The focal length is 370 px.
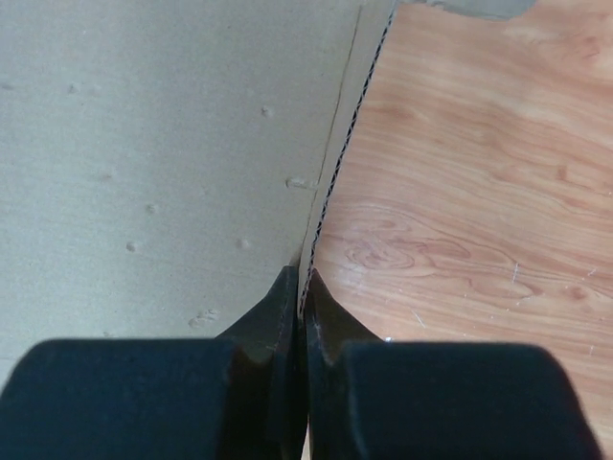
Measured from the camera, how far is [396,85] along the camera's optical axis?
0.751ft

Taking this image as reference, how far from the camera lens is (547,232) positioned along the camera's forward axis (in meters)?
0.243

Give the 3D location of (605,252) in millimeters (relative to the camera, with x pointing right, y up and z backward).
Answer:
(201, -17, -245)

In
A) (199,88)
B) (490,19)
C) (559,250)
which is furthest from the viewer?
(559,250)

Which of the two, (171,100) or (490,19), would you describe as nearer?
(171,100)

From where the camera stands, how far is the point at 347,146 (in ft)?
0.769

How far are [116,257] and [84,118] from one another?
0.069 metres

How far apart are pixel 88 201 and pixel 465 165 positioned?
218 mm

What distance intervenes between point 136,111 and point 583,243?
0.920 ft

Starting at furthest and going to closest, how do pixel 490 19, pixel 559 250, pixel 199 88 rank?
pixel 559 250
pixel 490 19
pixel 199 88

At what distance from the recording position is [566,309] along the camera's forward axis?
25.2 cm

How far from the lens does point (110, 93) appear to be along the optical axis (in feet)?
0.563

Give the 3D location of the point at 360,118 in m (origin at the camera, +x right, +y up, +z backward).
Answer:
(0.035, 0.068, -0.233)

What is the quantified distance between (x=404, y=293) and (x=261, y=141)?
0.148 meters

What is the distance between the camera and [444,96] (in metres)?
0.229

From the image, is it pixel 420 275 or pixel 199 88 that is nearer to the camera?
pixel 199 88

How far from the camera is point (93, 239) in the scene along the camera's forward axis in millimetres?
187

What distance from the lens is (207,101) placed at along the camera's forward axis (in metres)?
0.164

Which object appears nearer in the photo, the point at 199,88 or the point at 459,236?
the point at 199,88

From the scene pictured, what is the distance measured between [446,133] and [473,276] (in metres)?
0.096

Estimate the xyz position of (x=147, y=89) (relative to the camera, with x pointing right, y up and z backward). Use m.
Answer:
(-0.071, 0.062, -0.167)

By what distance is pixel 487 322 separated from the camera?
255mm

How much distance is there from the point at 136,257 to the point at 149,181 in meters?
0.038
